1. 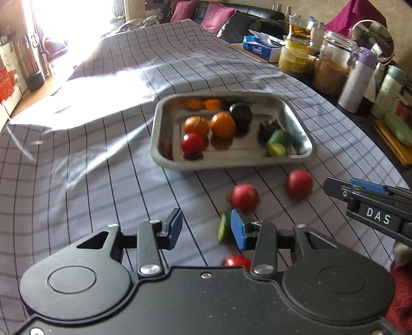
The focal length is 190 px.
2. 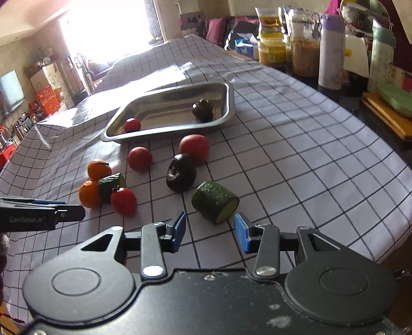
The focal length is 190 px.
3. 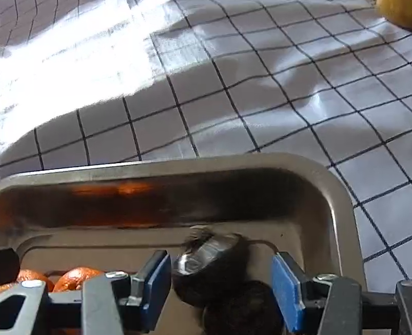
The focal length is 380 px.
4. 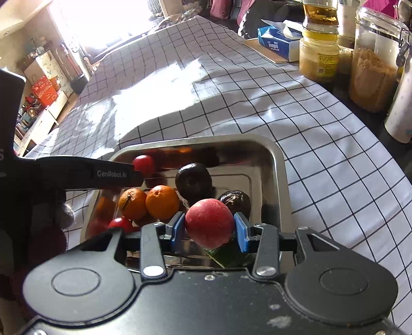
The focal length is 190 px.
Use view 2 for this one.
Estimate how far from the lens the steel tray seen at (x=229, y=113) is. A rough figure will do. 0.28m or so.
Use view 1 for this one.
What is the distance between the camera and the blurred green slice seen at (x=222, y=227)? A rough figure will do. Its depth is about 0.20m.
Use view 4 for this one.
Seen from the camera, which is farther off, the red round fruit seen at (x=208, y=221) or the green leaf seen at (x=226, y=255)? The green leaf is deeper.
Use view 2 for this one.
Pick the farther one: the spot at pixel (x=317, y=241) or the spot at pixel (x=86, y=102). The spot at pixel (x=86, y=102) is the farther one.
